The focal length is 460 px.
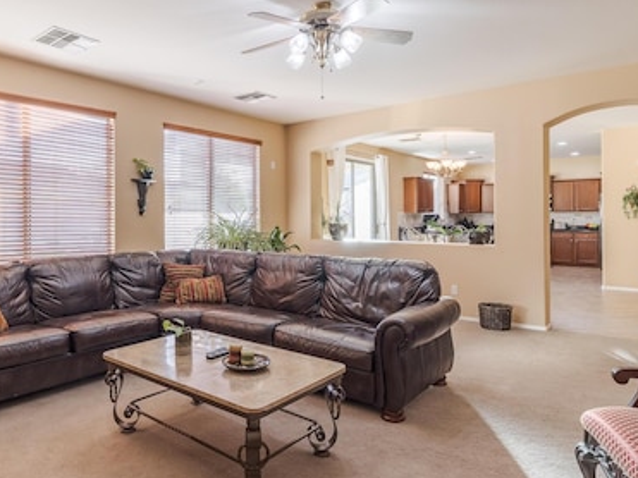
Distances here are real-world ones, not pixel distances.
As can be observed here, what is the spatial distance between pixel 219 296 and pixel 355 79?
2.81 meters

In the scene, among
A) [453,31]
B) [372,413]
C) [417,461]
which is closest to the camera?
[417,461]

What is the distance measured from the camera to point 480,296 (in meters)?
6.08

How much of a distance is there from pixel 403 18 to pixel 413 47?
707 millimetres

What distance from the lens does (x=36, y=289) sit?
3.67 meters

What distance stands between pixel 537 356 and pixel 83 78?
17.3 ft

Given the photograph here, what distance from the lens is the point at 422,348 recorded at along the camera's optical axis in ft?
11.0

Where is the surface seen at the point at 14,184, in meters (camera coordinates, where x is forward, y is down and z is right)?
(3.97, -0.52, -2.93)

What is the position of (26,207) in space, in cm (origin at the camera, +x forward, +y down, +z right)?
(408, -31, -287)

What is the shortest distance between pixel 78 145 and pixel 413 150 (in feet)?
24.5

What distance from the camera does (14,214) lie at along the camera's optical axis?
3.99 meters

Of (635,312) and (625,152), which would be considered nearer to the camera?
(635,312)

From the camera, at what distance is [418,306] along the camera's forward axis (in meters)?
3.58

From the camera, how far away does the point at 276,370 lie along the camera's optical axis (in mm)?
2589

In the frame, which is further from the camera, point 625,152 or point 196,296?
point 625,152

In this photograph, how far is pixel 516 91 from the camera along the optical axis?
570 centimetres

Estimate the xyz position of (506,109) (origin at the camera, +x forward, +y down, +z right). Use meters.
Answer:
(5.77, -1.53, 2.12)

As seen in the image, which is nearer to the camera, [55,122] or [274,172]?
[55,122]

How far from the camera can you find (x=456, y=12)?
3.56 meters

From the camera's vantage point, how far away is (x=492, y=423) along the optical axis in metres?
3.16

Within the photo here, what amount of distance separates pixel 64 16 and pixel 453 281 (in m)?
5.24

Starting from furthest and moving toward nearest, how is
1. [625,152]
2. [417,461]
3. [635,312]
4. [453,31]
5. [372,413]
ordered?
[625,152] → [635,312] → [453,31] → [372,413] → [417,461]

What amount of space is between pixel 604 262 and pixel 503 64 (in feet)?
18.4
